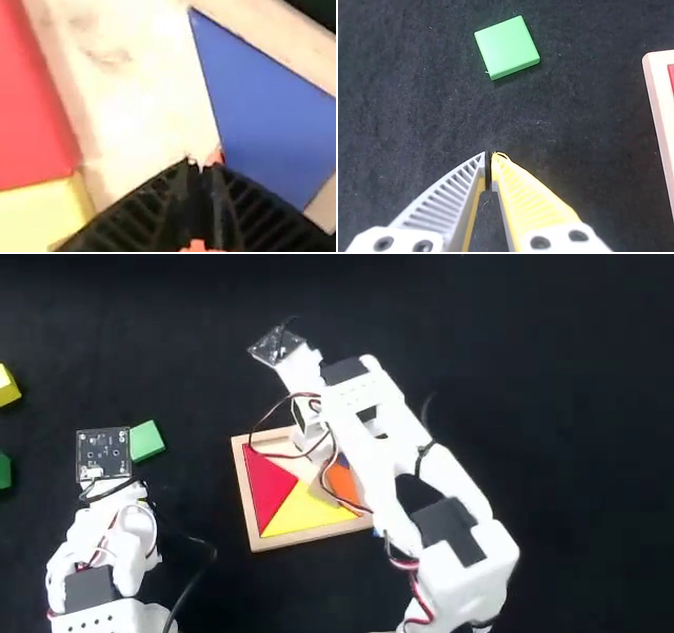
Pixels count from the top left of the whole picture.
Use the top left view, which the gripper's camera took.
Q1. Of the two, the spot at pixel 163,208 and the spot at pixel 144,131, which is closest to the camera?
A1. The spot at pixel 163,208

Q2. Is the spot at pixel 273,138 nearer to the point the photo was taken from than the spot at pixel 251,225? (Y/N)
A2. N

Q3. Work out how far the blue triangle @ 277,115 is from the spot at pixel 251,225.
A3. Approx. 30 mm

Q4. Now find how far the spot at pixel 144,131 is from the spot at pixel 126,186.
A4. Approx. 16 mm

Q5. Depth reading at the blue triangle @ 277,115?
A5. Approx. 128 mm

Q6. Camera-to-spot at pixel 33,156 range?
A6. Approx. 138 mm

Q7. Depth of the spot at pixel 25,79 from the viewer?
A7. Approx. 130 mm

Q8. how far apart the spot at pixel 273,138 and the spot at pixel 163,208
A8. Approx. 34 mm

